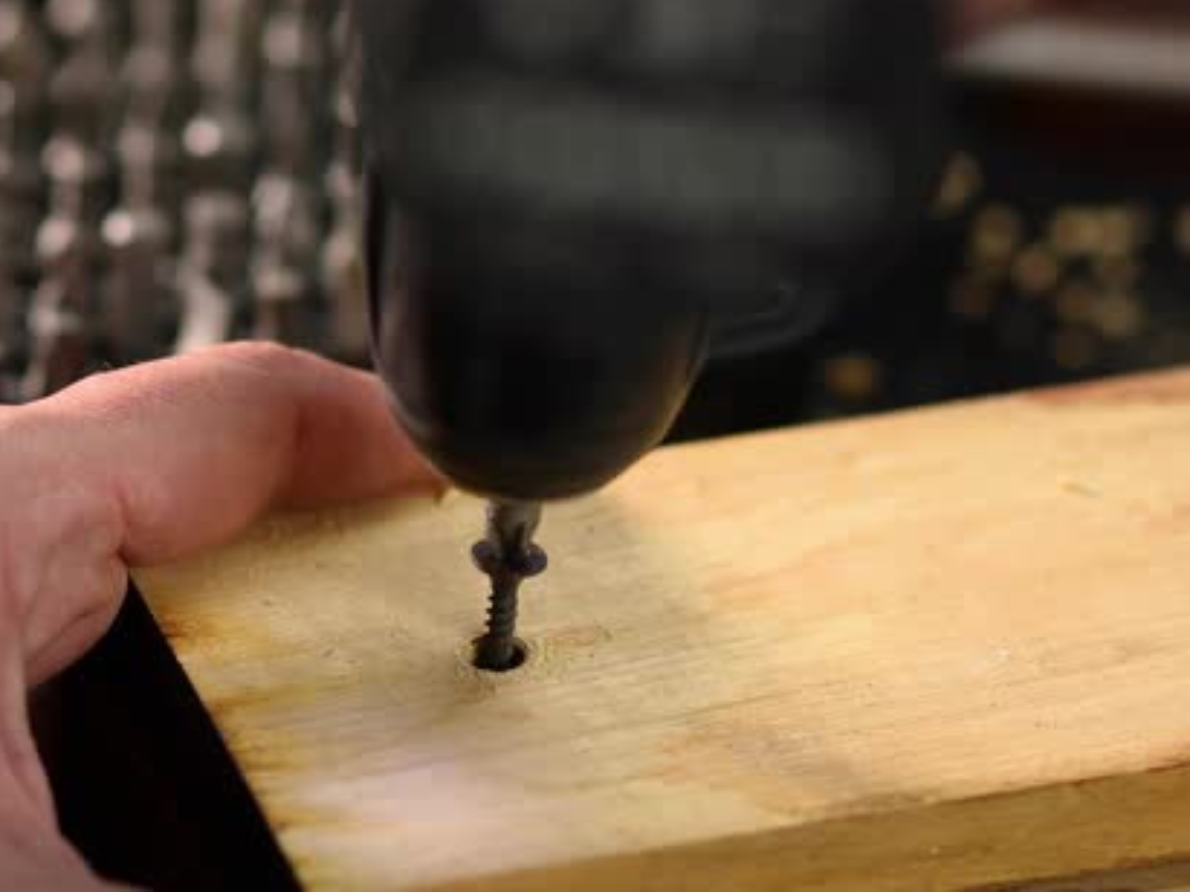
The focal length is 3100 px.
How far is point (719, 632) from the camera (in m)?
0.489
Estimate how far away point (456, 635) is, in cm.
48.6
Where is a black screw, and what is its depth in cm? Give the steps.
Pixel: (505, 580)
Edge pixels: (493, 670), (516, 505)
Size in pixels = sqrt((516 - 493)^2 + (670 - 505)^2) = 167 px
Physical size ≈ 2.5 cm
Distance = focal length * physical size / size in pixels = 3100 * 2.5 / 167 = 46.4 cm
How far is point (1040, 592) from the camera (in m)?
0.500
